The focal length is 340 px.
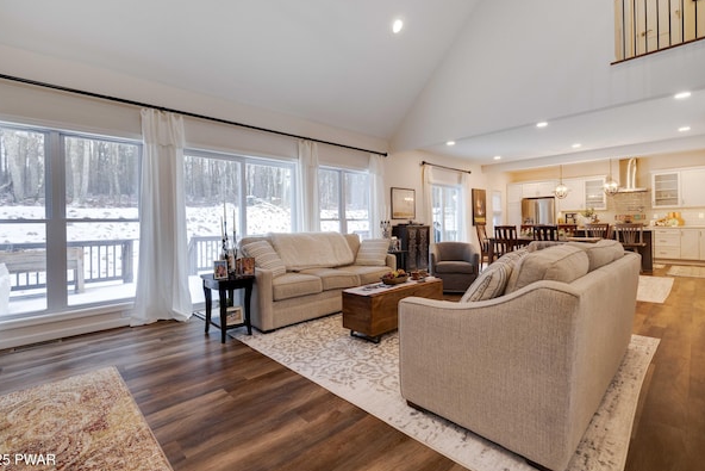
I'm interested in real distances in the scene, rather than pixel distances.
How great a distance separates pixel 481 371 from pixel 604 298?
2.37 ft

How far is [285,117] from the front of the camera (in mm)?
5177

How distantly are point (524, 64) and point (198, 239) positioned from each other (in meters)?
5.20

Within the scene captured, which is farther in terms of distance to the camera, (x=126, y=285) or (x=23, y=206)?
(x=126, y=285)

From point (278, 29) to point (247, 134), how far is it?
1.42 m

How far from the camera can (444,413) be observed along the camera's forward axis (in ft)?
5.91

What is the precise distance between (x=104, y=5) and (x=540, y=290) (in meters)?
4.24

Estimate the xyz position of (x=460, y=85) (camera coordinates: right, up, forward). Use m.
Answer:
(1.79, 2.50, 5.58)

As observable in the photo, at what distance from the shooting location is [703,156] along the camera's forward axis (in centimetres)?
749

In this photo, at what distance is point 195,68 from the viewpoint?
397 centimetres

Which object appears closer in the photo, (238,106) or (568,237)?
(238,106)

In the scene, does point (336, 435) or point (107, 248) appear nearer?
point (336, 435)

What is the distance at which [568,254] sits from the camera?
69.1 inches

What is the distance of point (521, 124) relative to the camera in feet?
16.3

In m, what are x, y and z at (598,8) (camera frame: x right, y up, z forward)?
(3.11, 2.86, 4.24)

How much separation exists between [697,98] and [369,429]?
5.68 meters

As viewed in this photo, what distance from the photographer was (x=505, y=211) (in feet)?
34.2

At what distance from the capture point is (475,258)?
5.08m

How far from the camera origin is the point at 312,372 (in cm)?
252

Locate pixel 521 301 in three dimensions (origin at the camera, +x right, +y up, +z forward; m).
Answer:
(0.71, -0.27, 1.43)

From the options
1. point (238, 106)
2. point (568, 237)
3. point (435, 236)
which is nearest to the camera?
point (238, 106)

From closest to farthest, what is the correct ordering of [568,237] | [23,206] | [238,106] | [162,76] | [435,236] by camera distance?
[23,206], [162,76], [238,106], [568,237], [435,236]

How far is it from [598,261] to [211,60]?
4.34 m
